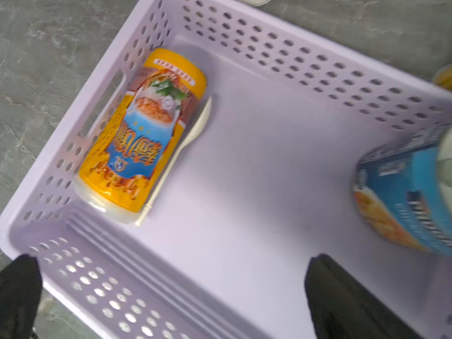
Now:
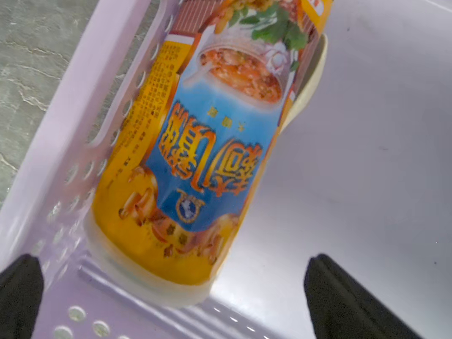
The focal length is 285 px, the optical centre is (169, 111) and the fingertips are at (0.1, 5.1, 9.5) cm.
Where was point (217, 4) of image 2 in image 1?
[145, 78]
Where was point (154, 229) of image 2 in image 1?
[104, 175]
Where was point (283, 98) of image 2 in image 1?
[174, 122]
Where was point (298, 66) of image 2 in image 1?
[182, 108]
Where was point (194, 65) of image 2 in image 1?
[132, 104]
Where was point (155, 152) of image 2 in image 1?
[111, 144]
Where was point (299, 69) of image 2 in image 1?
[183, 109]
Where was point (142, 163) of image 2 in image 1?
[105, 150]
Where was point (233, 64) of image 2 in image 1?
[146, 103]
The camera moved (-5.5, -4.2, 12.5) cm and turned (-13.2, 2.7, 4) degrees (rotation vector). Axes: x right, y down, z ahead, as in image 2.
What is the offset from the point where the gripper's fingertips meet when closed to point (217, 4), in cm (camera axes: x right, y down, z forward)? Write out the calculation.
Same point in image 1: (145, 78)
Lens distortion: small
With the camera's turn undone = (145, 78) rotated by (13.2, -2.7, -4) degrees = (125, 10)
Shift in x = 125 - 217 = -92 px
Pixels from centre = 125 - 169 = -44 px
Depth = (focal length * move right - pixels from centre * move ahead) / shift = (285 * (-5.5) - (-44) * 12.5) / (-92) = (-1567.5 - (-550)) / (-92) = -1017.5 / (-92) = 11.1 cm
Right of the camera ~ 1.8 cm
Down from the camera ~ -3.9 cm
From the fingertips = (right, down, depth) - fingertips = (1.8, -3.9, 11.1) - (0.1, 5.1, 9.5) = (1.7, -9.0, 1.6) cm
Would closing now pinch that exact spot? no
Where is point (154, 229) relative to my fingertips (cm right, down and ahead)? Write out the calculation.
Same point in image 1: (104, 175)
Lens distortion: small
With the camera's turn undone = (104, 175) rotated by (13.2, -2.7, -4) degrees = (94, 113)
Shift in y = 113 - 229 = -116 px
Pixels from centre = 113 - 111 = 2 px
Depth = (focal length * move down - pixels from centre * move ahead) / shift = (285 * (-4.2) - 2 * 12.5) / (-116) = (-1197 - 25) / (-116) = -1222 / (-116) = 10.5 cm
Right of the camera ~ -0.6 cm
Down from the camera ~ 4.0 cm
From the fingertips = (right, down, depth) - fingertips = (-0.6, 4.0, 10.5) - (0.1, 5.1, 9.5) = (-0.7, -1.1, 1.0) cm
Would closing now pinch that exact spot? maybe
